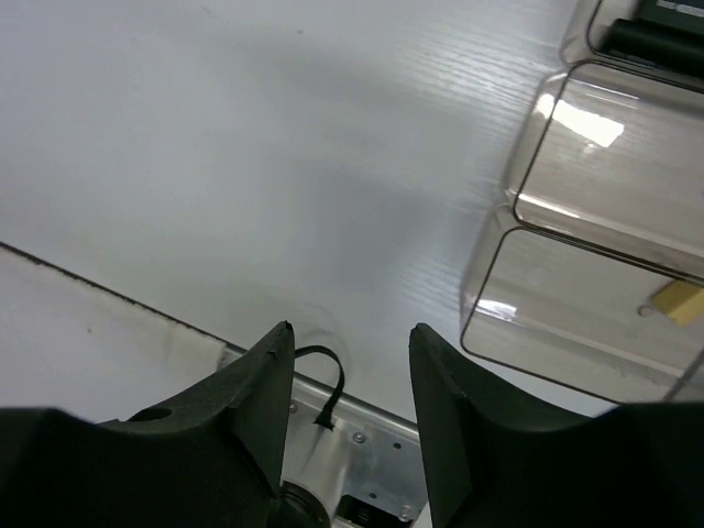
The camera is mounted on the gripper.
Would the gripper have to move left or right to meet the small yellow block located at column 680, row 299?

right

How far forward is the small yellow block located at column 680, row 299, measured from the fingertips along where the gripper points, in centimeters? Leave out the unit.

6.8

